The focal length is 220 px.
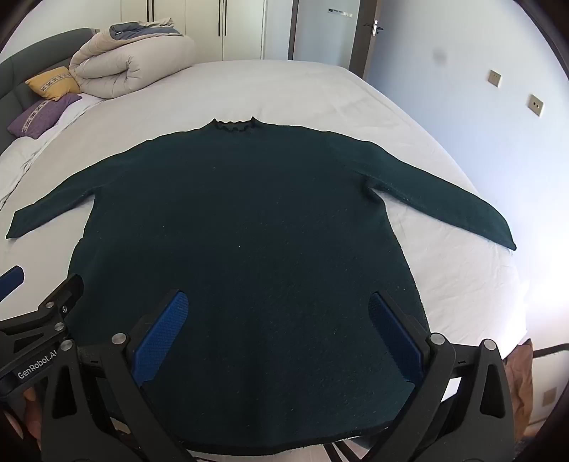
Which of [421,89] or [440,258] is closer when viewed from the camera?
[440,258]

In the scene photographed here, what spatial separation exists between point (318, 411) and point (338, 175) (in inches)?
13.38

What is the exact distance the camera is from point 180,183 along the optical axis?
1.086 feet

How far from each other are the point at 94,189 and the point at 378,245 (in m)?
0.520

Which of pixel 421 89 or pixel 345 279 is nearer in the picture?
pixel 345 279

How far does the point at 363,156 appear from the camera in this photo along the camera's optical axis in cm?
38.5

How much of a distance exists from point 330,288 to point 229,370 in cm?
14.4

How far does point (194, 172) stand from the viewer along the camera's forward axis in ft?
1.133

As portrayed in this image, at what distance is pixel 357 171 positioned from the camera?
0.357 metres

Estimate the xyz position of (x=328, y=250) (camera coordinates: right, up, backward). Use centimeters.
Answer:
(6.9, -2.0, -26.8)

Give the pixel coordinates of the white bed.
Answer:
[302,92]

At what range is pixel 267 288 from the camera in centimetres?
23.9

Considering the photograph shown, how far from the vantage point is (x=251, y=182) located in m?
0.331

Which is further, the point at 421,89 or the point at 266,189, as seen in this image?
the point at 421,89

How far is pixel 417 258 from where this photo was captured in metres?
0.278

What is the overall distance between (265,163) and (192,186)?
5.08 inches

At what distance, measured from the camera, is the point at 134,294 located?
22.3 centimetres

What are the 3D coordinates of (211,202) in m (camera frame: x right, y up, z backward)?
(-0.091, 0.048, -0.308)
